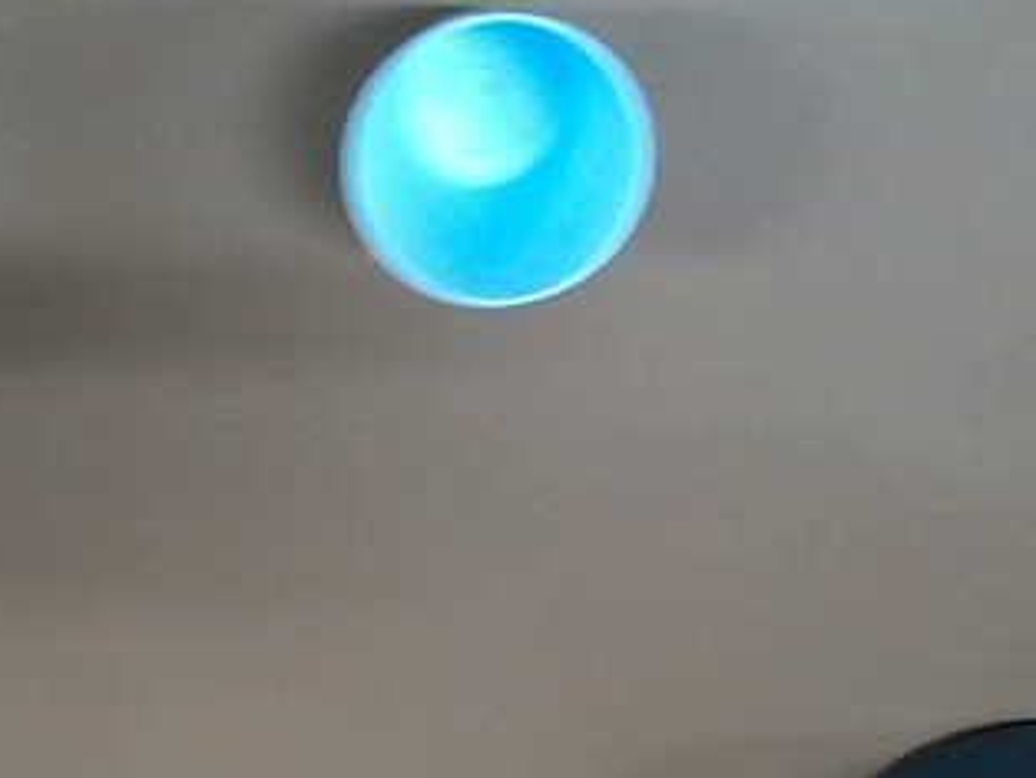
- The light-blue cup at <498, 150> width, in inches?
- 3.5in
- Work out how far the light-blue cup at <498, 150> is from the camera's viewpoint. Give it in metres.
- 0.406m
